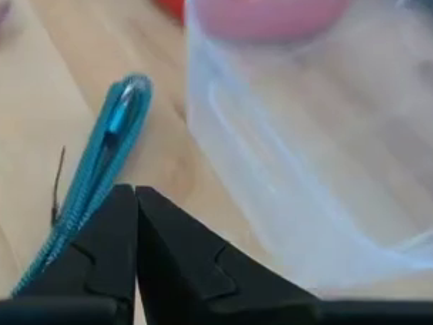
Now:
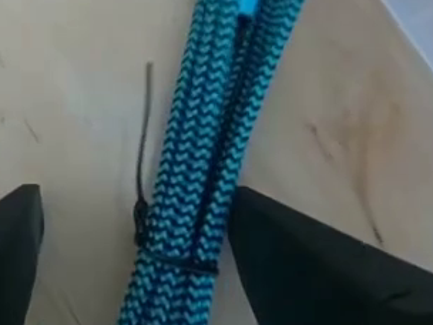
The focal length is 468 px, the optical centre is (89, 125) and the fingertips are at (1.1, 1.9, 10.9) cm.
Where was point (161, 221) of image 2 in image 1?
[61, 214]
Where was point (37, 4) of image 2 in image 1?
[22, 121]
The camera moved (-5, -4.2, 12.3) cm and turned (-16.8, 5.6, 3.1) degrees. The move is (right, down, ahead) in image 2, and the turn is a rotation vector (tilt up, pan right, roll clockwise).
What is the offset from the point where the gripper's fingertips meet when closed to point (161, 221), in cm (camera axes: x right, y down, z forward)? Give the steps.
Same point in image 1: (61, 214)
Lens distortion: small
Corrected for the turn = (61, 214) rotated by (16.8, -5.6, -3.1) degrees = (16, 78)
Parallax in x = 16 - 161 = -145 px
Pixels from centre = 16 - 89 = -73 px
Depth = (focal length * move right - pixels from centre * move ahead) / parallax = (468 * (-5) - (-73) * 12.3) / (-145) = (-2340 - (-897.9)) / (-145) = -1442.1 / (-145) = 9.9 cm
Right of the camera = (x - centre x) * depth / focal length = (161 - 89) * 9.9 / 468 = 1.5 cm
Down from the camera = (y - centre y) * depth / focal length = (221 - 125) * 9.9 / 468 = 2.0 cm
From the fingertips = (right, down, depth) - fingertips = (1.5, 2.0, 9.9) - (1.1, 1.9, 10.9) = (0.4, 0.1, -1.0) cm
Would the fingertips close on that exact spot? yes
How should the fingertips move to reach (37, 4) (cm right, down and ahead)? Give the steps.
Same point in image 1: (22, 121)
Lens distortion: small
Corrected for the turn = (22, 121) rotated by (16.8, -5.6, -3.1) degrees = (-34, -17)
Parallax in x = -34 - 37 = -71 px
Pixels from centre = -34 - 89 = -123 px
Depth = (focal length * move right - pixels from centre * move ahead) / parallax = (468 * (-5) - (-123) * 12.3) / (-71) = (-2340 - (-1512.9)) / (-71) = -827.1 / (-71) = 11.6 cm
Right of the camera = (x - centre x) * depth / focal length = (37 - 89) * 11.6 / 468 = -1.3 cm
Down from the camera = (y - centre y) * depth / focal length = (4 - 125) * 11.6 / 468 = -3.0 cm
From the fingertips = (right, down, depth) - fingertips = (-1.3, -3.0, 11.6) - (1.1, 1.9, 10.9) = (-2.4, -4.9, 0.7) cm
Would the fingertips close on that exact spot? no
